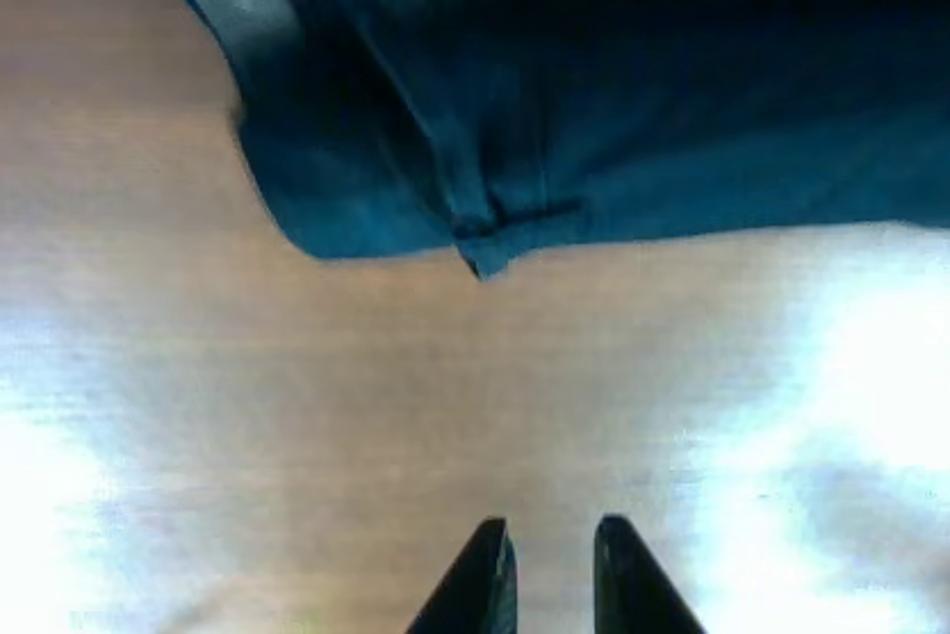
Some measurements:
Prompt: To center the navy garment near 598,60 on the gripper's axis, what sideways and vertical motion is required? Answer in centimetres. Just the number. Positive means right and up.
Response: [1.3, 3.1]

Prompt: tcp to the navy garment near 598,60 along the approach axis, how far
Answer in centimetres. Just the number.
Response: 19.9

